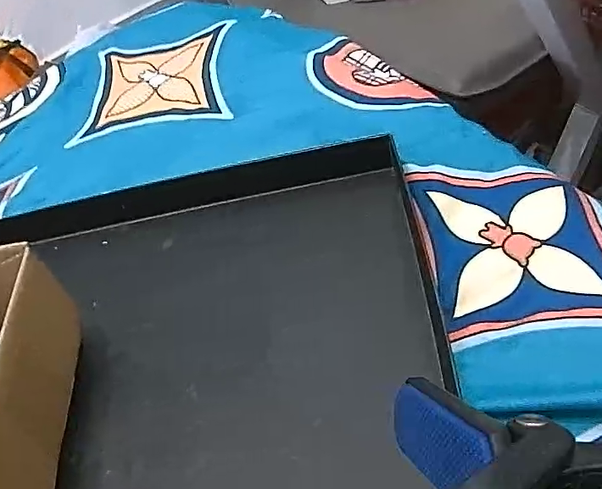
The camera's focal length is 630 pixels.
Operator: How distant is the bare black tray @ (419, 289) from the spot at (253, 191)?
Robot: 16.1cm
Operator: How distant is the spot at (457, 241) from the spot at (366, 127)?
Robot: 15.1cm
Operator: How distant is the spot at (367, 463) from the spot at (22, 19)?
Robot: 166.1cm
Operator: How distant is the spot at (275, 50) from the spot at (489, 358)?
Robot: 42.1cm
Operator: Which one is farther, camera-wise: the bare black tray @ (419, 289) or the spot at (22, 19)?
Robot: the spot at (22, 19)
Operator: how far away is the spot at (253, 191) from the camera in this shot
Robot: 50.3cm
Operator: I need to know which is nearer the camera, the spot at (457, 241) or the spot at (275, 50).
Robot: the spot at (457, 241)
